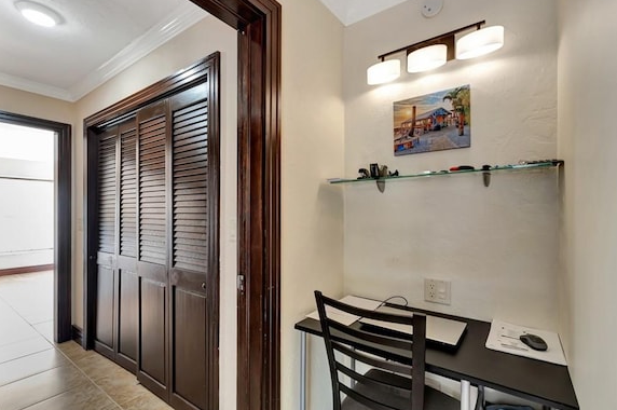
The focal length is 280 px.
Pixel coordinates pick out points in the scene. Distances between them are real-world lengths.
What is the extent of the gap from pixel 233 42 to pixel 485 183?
1.55m

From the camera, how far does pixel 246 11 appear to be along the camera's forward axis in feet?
4.09

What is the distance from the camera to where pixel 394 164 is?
1.63 m

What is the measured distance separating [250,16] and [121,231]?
208cm

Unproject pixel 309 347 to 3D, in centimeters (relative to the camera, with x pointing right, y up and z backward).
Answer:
(1, -73, -148)

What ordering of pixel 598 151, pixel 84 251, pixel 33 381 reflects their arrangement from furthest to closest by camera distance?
pixel 84 251 → pixel 33 381 → pixel 598 151

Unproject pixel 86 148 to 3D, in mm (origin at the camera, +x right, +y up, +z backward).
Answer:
(-2121, 550, -2834)

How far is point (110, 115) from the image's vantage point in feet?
8.32

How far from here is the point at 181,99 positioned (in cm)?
194

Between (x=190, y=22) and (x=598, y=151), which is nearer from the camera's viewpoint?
(x=598, y=151)

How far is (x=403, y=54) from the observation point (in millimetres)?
1595

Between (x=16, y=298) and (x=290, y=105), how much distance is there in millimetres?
5545

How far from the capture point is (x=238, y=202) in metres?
1.39

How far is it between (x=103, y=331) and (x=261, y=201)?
2.49 m

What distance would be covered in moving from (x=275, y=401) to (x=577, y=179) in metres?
1.48

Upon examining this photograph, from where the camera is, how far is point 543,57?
1.20 meters

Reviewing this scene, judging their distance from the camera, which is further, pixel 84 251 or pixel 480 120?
pixel 84 251

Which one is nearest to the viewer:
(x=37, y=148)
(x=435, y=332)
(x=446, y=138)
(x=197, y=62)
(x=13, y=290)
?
(x=435, y=332)

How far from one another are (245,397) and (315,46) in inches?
72.4

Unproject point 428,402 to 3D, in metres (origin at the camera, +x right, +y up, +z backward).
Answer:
(0.50, -0.81, -1.15)

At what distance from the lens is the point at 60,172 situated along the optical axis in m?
2.99

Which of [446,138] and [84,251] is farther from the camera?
[84,251]

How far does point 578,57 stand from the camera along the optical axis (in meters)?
0.81
